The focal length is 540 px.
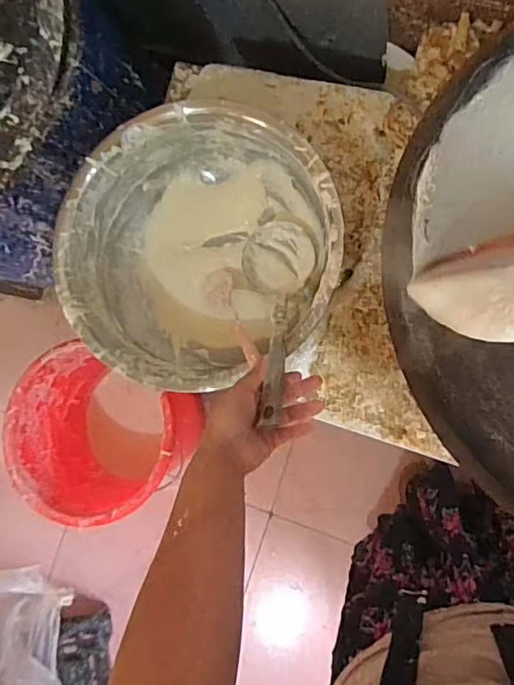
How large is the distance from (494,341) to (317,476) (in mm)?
969

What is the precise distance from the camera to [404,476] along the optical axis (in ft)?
4.100

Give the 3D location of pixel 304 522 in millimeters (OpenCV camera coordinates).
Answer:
(133, 439, 1363)

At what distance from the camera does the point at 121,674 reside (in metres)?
0.386

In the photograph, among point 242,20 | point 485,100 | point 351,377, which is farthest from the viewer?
point 242,20

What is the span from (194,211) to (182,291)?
0.129 metres

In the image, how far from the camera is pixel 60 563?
5.009ft

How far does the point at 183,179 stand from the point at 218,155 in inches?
2.65

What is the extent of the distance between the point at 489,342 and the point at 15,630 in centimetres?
116.8

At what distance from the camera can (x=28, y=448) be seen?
4.140 ft

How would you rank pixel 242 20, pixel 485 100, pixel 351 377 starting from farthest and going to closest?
pixel 242 20, pixel 351 377, pixel 485 100

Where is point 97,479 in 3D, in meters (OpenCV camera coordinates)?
(-0.391, 0.346, 1.507)

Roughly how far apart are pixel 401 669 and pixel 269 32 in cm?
98.8

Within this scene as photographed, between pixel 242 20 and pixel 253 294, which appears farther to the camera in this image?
pixel 242 20

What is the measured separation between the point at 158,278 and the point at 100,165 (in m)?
0.186

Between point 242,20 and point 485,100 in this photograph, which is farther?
point 242,20

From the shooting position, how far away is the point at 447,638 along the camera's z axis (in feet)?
1.703

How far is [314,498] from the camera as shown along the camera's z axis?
1.356m

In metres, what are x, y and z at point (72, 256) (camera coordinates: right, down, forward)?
(-0.248, -0.125, 0.795)

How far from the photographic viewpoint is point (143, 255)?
0.877 m

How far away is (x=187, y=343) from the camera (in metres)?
0.856

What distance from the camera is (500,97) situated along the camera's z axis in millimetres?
461
